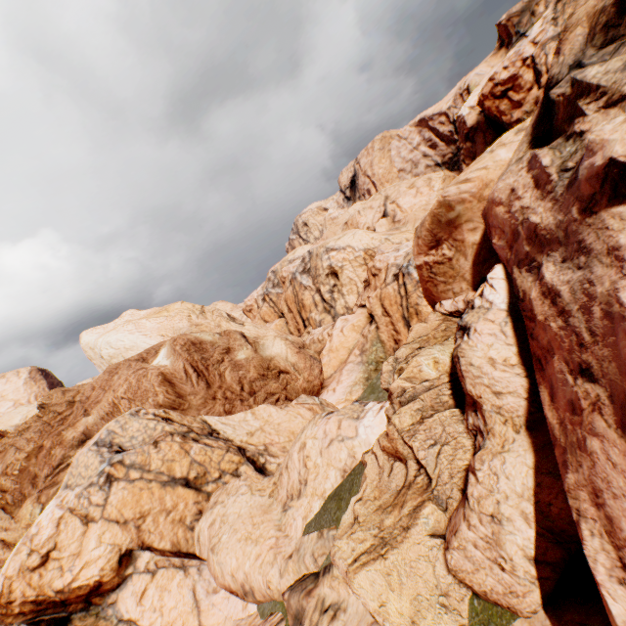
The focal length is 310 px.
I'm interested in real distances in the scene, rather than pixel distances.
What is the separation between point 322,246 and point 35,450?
38863 millimetres

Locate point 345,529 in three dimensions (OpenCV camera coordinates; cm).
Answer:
(89, 590, 852)

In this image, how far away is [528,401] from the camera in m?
5.00

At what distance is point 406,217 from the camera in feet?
182

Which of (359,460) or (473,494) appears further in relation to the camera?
(359,460)

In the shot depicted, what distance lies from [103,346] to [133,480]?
22.4 meters

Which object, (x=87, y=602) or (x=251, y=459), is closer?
(x=87, y=602)

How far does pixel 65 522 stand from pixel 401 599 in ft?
49.4

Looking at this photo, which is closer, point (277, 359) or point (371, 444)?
point (371, 444)

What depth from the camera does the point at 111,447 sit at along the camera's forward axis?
1683 centimetres

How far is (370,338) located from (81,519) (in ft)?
76.0

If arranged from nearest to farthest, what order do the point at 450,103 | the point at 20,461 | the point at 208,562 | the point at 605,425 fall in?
the point at 605,425 < the point at 208,562 < the point at 20,461 < the point at 450,103

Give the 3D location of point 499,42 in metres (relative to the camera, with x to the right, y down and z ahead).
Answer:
(38.58, -56.00, 64.81)

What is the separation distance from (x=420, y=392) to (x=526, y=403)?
2.60 metres

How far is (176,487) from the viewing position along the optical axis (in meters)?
15.9

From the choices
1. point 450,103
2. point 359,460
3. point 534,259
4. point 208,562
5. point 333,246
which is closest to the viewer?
point 534,259

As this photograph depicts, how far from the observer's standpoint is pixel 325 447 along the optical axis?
41.5 feet

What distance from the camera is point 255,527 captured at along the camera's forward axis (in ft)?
40.2

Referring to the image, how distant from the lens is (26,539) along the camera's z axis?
42.3ft

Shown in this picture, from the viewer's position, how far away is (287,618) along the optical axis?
9.24 meters

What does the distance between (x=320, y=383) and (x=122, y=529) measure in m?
20.0

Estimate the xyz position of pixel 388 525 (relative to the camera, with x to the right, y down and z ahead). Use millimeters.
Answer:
(1701, 4774, 7023)

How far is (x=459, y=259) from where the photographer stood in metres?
7.85
